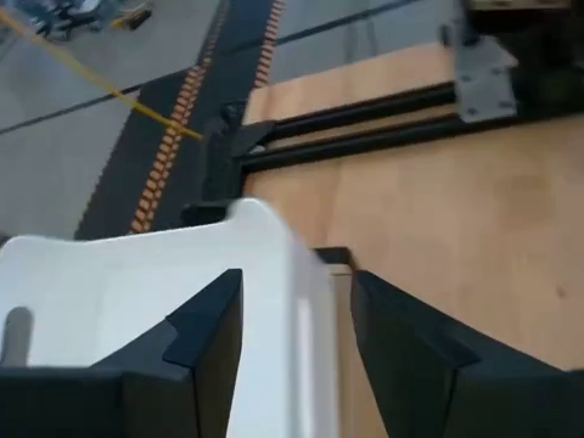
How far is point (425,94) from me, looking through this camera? Approximately 48.4 cm.
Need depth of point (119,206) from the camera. Approximately 191.7 cm.
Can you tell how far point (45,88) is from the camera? Approximately 303.9 cm.
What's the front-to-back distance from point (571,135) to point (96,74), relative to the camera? Approximately 248.9 cm.
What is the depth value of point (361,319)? Approximately 9.8 cm.
